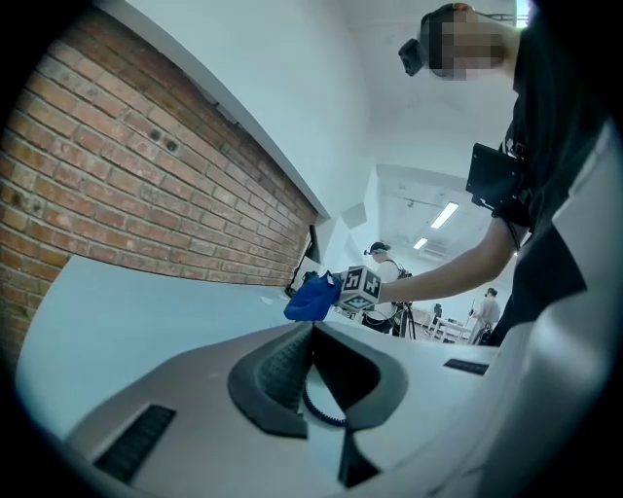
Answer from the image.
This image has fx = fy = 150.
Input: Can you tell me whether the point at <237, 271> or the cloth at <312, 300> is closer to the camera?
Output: That would be the cloth at <312, 300>.
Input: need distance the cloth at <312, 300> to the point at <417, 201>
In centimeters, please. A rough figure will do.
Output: That's roughly 351 cm.
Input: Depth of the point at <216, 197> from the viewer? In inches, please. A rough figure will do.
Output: Roughly 21 in from the viewpoint.
